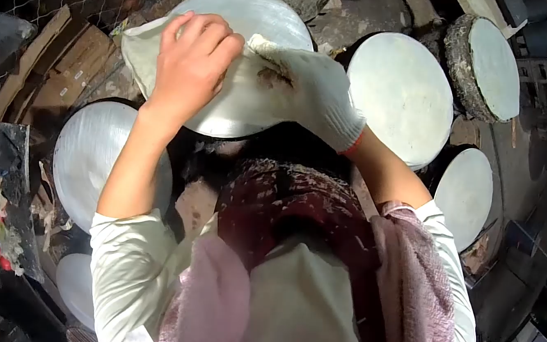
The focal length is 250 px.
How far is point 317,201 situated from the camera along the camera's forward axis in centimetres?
35.1

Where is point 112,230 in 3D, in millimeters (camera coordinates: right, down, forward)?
(-207, 75, 272)

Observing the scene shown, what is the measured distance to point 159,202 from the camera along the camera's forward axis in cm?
57.8

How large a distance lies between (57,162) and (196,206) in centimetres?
89.3

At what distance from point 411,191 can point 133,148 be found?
14.61 inches

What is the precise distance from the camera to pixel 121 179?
28.1 cm

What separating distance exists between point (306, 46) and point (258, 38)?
0.332 m

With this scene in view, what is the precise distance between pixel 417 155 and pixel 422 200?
1.266ft

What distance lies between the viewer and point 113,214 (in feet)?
0.959

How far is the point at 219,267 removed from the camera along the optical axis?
0.197m

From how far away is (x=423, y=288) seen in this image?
18.3 cm

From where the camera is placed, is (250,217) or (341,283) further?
(250,217)

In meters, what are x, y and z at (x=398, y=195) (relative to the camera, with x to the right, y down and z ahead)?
(0.173, 0.031, 0.318)

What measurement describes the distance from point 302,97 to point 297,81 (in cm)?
2.0

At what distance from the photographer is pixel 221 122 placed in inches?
22.10

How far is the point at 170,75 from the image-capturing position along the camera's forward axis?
226mm

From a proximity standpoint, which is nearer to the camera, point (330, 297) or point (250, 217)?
point (330, 297)

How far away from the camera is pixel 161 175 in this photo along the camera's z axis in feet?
1.884

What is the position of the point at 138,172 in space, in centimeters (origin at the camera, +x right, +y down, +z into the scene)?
(-16.7, 0.0, 28.2)

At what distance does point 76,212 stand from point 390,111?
0.902 meters
